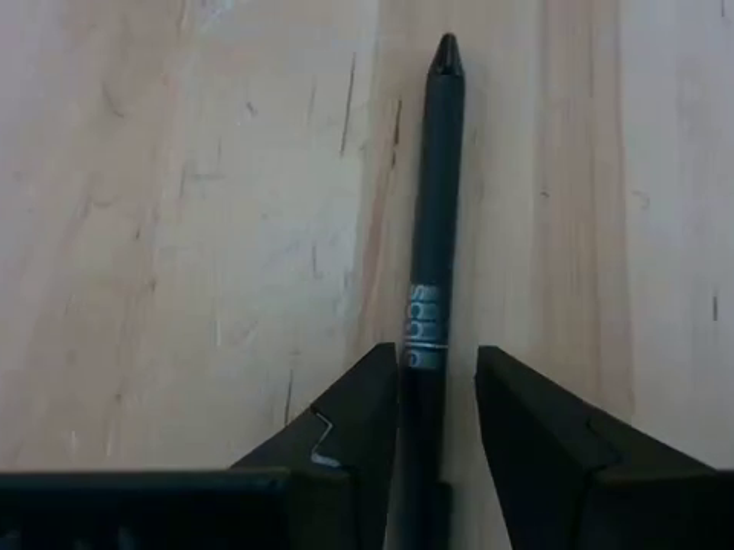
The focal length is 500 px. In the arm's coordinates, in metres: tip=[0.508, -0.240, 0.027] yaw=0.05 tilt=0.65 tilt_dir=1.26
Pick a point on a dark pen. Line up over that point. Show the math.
Dark pen: pixel (428, 229)
Where the gripper would land: (436, 366)
Error right in the picture ≈ -0.004 m
Error up in the picture ≈ 0.029 m
Picture right, in the arm's axes = (cos(yaw), sin(yaw)) = (cos(0.05), sin(0.05)) = (0.999, 0.050)
Picture up, in the arm's axes = (-sin(yaw), cos(yaw)) = (-0.050, 0.999)
Move = error right × picture right + error up × picture up = -0.004 × (0.999, 0.050) + 0.029 × (-0.050, 0.999) = (-0.005, 0.029) m
New position = tip + move = (0.508, -0.240) + (-0.005, 0.029) = (0.503, -0.211) m
Length of the move = √((-0.005)² + 0.029²) = 0.029 m
Lined up before the move (within 0.02 m)? 0.029 ≥ 0.02, so no
